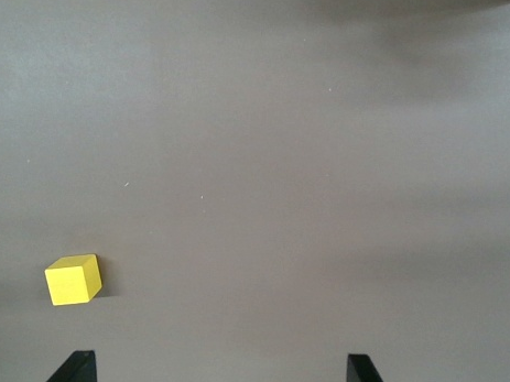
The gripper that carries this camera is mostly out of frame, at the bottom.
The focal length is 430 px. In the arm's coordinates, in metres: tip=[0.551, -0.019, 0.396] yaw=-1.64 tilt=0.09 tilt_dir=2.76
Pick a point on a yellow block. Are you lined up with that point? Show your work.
Yellow block: pixel (73, 279)
Spot straight below the gripper: (250, 195)
Offset right in the image ≈ -0.223 m
Offset up in the image ≈ -0.098 m
Image right, in the arm's axes = (cos(yaw), sin(yaw)) = (cos(-1.64), sin(-1.64)) = (-0.069, -0.998)
Image up, in the arm's axes = (-sin(yaw), cos(yaw)) = (0.998, -0.069)
Move = offset right * image right + offset up * image up = -0.223 * (-0.069, -0.998) + (-0.098) * (0.998, -0.069) = (-0.082, 0.229) m
Target = tip + move = (0.551, -0.019) + (-0.082, 0.229) = (0.469, 0.210) m
Distance to move = sqrt((-0.082)^2 + 0.229^2) = 0.243 m
Lined up (within 0.02 m)? 0.243 >= 0.02, so no
